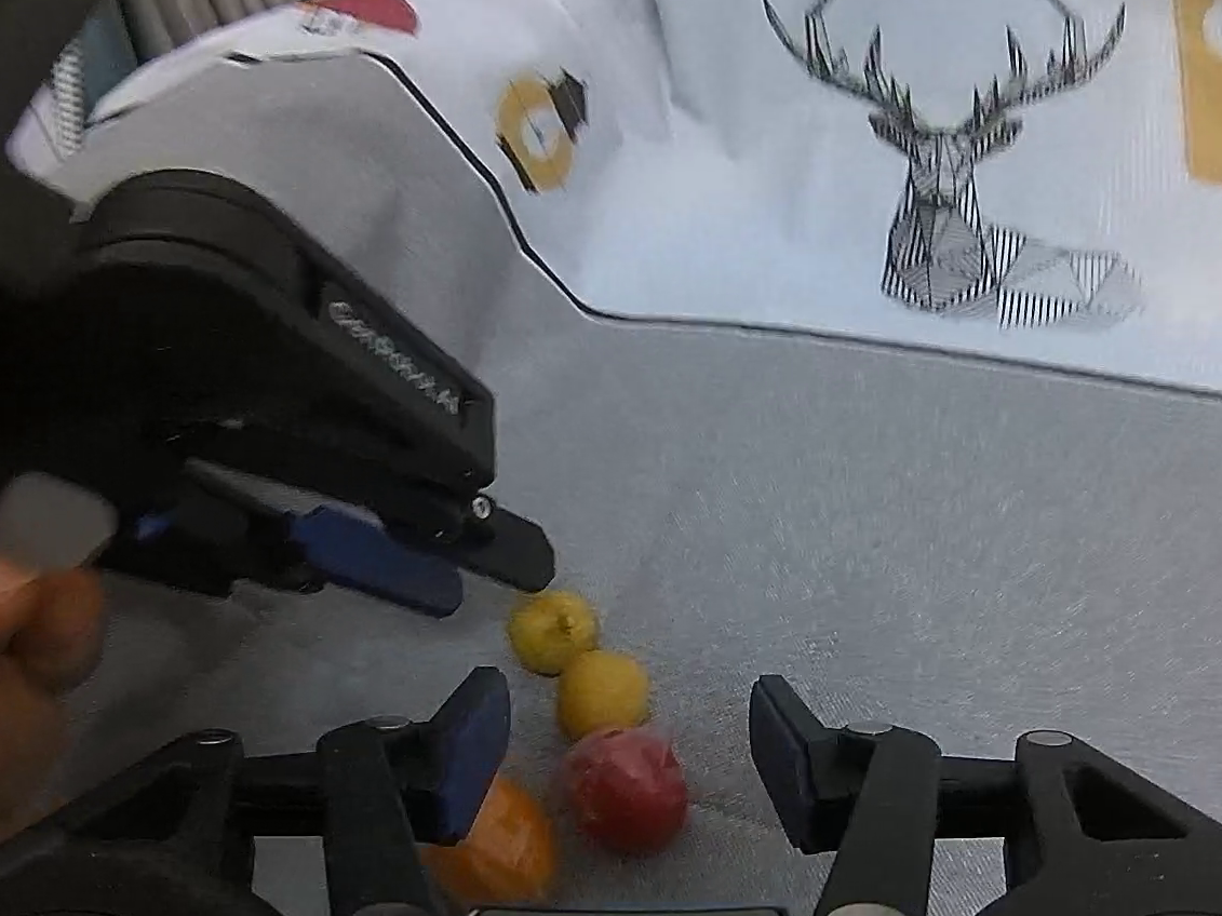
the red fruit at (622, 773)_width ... 2.9 cm
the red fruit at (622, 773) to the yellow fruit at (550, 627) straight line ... 5.6 cm
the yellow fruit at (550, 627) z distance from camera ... 23.8 cm
